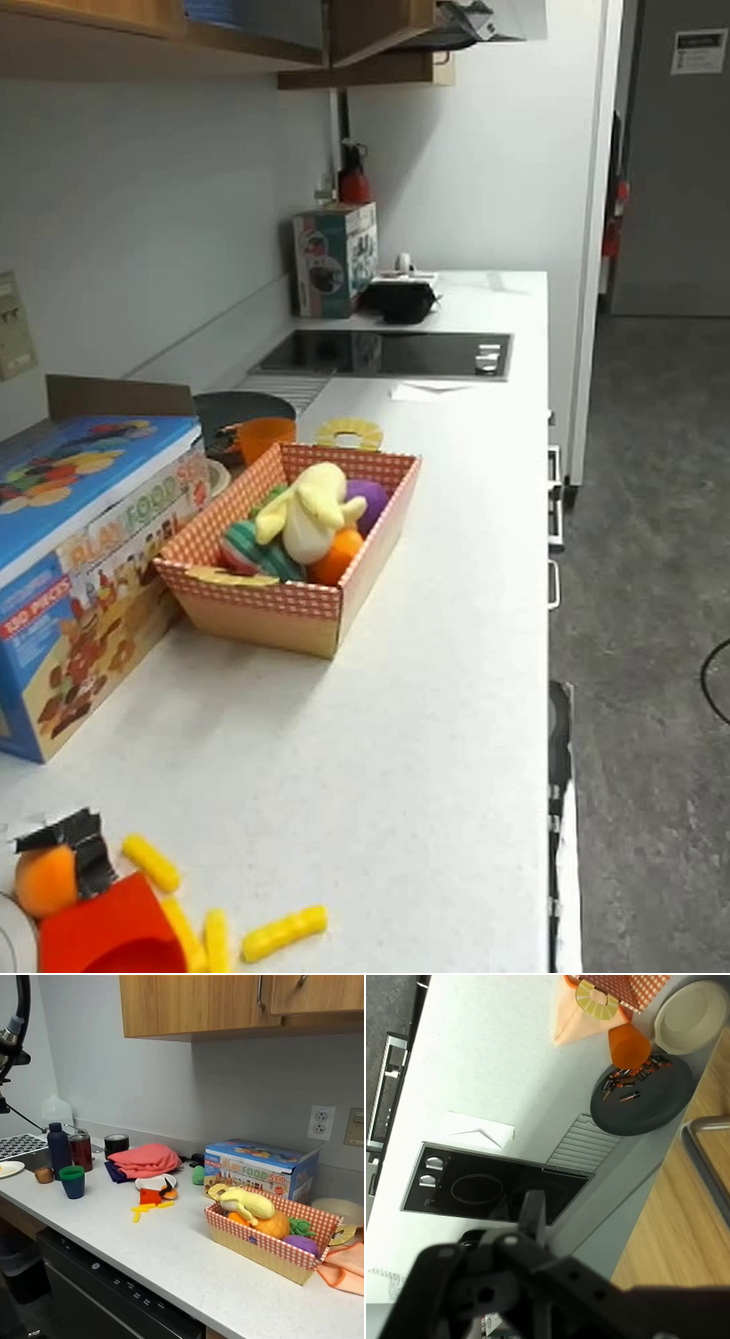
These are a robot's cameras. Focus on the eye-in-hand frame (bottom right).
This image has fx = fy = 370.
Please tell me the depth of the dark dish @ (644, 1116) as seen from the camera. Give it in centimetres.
95.8
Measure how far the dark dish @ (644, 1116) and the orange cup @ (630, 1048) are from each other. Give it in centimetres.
27.5
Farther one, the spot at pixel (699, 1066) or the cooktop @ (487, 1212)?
cooktop @ (487, 1212)
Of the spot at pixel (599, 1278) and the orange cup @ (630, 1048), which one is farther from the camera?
orange cup @ (630, 1048)
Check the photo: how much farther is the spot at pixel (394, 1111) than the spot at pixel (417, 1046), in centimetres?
13.9
